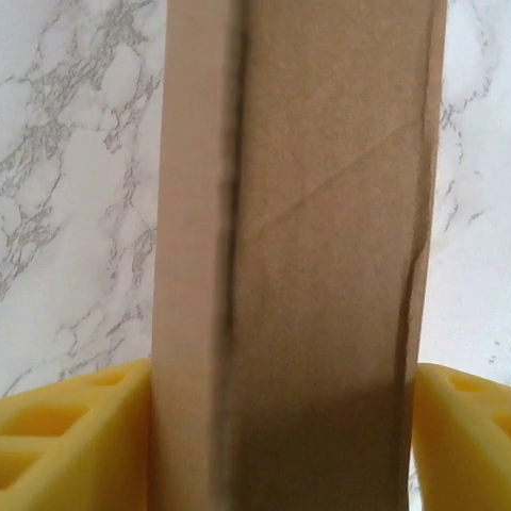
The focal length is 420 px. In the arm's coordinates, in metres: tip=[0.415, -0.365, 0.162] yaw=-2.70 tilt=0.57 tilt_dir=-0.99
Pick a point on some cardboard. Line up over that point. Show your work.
Cardboard: at (307, 266)
Where the gripper would land: (288, 383)
Gap right in the image ≈ 0.006 m
Gap up in the image ≈ 0.026 m
Image right, in the arm's axes = (cos(yaw), sin(yaw)) = (cos(-2.70), sin(-2.70)) = (-0.904, -0.427)
Image up, in the arm's axes = (-sin(yaw), cos(yaw)) = (0.427, -0.904)
Move = gap right × image right + gap up × image up = 0.006 × (-0.904, -0.427) + 0.026 × (0.427, -0.904) = (0.006, -0.026) m
Goal = tip + move = (0.415, -0.365) + (0.006, -0.026) = (0.421, -0.391) m
Length of the move = √(0.006² + (-0.026)²) = 0.027 m
Lined up before the move (within 0.02 m)? 0.027 ≥ 0.02, so no
